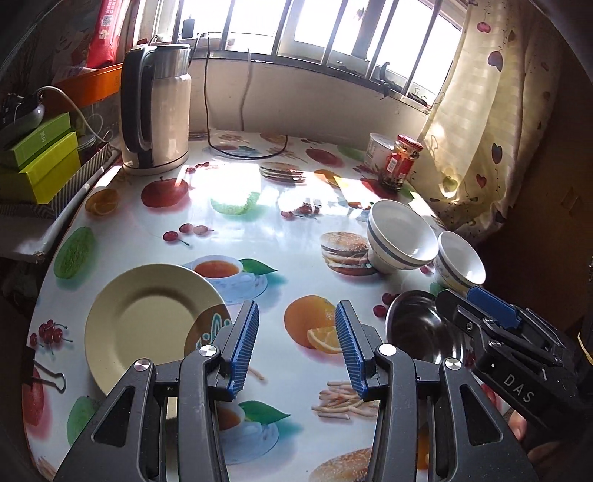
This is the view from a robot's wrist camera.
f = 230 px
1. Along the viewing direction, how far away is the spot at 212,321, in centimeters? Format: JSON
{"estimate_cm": 18.0}
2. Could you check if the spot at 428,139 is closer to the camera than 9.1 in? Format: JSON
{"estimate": false}
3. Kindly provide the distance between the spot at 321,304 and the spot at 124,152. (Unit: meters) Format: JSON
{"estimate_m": 0.423}
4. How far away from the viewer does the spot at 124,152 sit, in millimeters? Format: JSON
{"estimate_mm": 304}
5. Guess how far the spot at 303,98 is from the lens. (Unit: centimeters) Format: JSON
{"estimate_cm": 53.4}
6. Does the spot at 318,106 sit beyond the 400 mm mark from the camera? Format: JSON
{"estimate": true}
